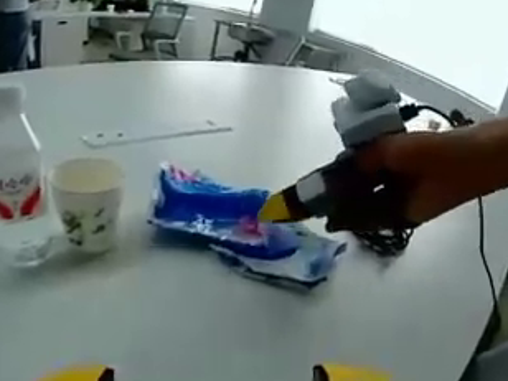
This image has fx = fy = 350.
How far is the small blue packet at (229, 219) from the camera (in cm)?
37.7
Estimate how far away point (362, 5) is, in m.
2.273
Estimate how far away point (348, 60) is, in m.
2.473
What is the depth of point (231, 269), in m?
0.354
